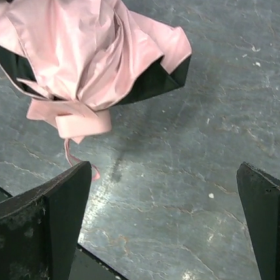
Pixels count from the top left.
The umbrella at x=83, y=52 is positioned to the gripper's left.
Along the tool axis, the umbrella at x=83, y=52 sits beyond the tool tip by 11 centimeters.
